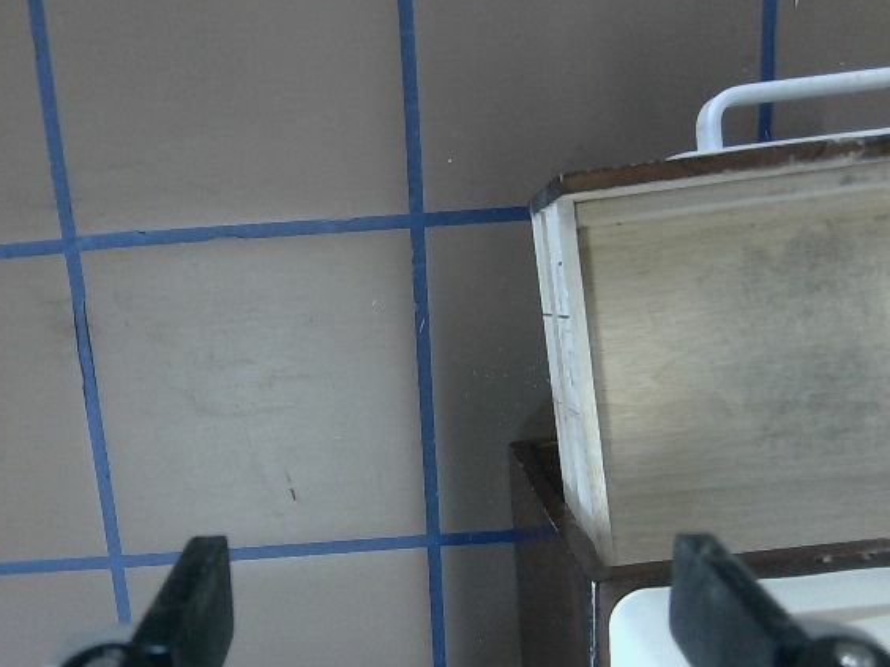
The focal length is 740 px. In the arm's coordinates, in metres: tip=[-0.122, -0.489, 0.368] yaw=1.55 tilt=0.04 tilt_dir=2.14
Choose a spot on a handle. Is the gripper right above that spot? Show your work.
Handle: pixel (852, 81)
Where the gripper would land: (409, 320)
Offset right in the picture: about 0.216 m
Offset up in the picture: about 0.134 m
Picture right, in the arm's axes = (cos(yaw), sin(yaw)) = (cos(1.55), sin(1.55)) = (0.021, 1.000)
Picture up, in the arm's axes = (-sin(yaw), cos(yaw)) = (-1.000, 0.021)
Move = offset right * picture right + offset up * picture up = 0.216 * (0.021, 1.000) + 0.134 * (-1.000, 0.021) = (-0.129, 0.219) m
Goal = tip + move = (-0.122, -0.489) + (-0.129, 0.219) = (-0.251, -0.270) m
Distance to move = sqrt((-0.129)^2 + 0.219^2) = 0.254 m
Lined up (within 0.02 m)? 0.254 >= 0.02, so no
